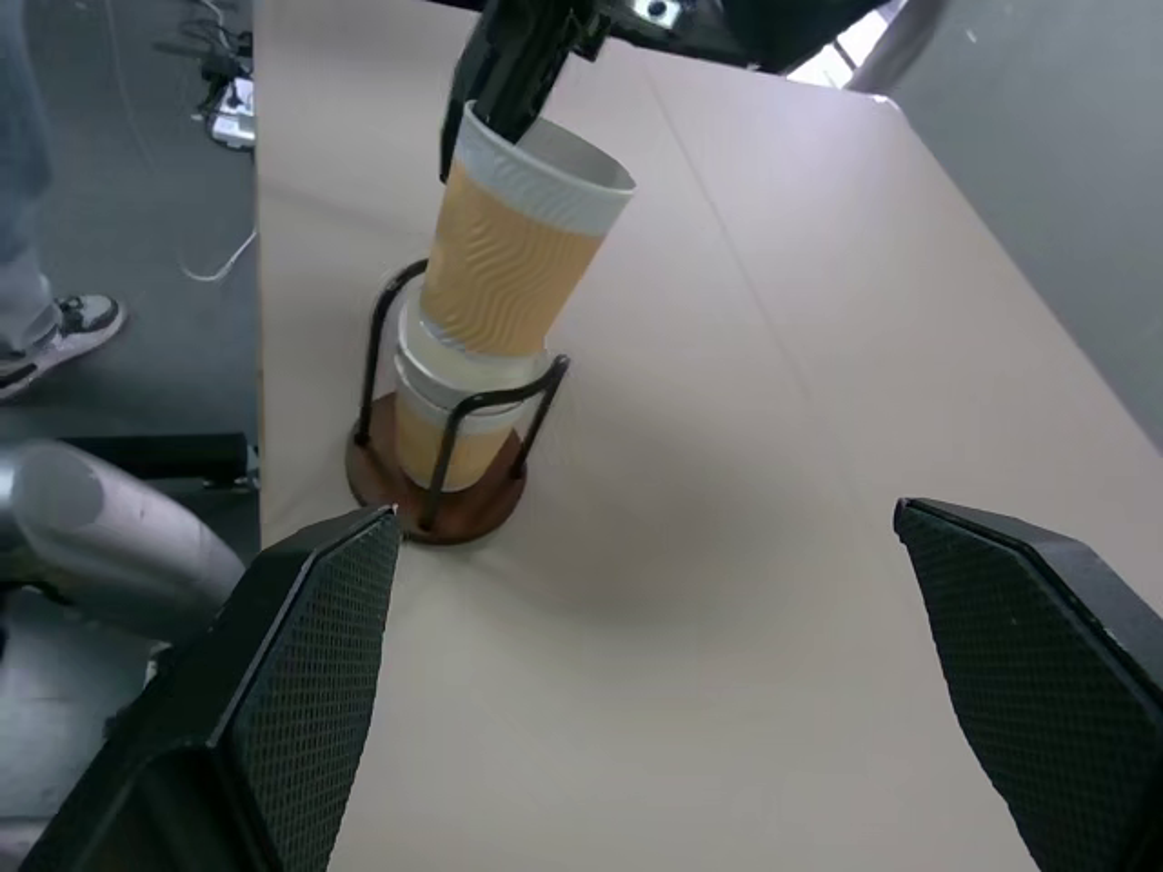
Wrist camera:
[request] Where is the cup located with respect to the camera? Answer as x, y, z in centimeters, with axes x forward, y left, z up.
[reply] (25.3, 1.5, 8.2)
